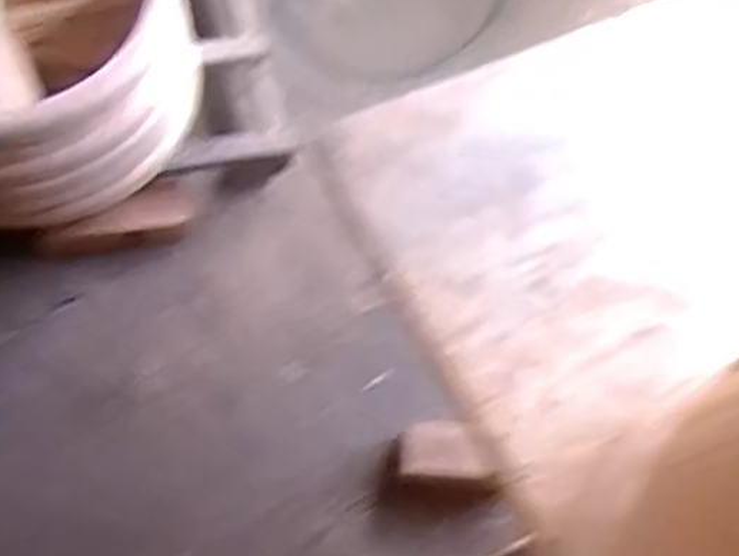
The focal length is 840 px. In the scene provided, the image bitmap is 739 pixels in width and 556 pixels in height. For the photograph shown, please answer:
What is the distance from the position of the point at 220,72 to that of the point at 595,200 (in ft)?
3.383

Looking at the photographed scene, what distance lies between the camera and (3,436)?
1403 millimetres

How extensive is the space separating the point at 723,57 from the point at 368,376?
2.603 ft

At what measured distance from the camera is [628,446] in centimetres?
73.0

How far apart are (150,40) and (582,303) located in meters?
0.814

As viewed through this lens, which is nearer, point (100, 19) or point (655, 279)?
point (655, 279)

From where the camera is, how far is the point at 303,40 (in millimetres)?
1965

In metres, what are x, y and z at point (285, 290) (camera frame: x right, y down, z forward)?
(-0.163, 0.026, 1.598)

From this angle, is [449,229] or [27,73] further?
[27,73]

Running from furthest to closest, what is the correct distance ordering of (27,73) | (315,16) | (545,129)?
(315,16) → (27,73) → (545,129)

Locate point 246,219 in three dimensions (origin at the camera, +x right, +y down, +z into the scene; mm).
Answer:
(-244, -114, 1648)

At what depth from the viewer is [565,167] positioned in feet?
2.878

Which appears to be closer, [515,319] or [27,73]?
[515,319]

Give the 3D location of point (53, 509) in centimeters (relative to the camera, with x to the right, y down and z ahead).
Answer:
(-54.5, 40.0, 139.3)

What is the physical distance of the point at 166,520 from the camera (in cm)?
141.8

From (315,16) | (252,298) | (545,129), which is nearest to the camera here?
(545,129)

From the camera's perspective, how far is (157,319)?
1.538 metres

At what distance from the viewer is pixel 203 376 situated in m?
1.513

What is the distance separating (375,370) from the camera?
152.6 cm

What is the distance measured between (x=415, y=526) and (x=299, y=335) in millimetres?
404

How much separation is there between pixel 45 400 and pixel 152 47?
2.081 feet

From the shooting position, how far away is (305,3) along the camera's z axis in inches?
77.94

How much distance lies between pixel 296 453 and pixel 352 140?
0.800 m
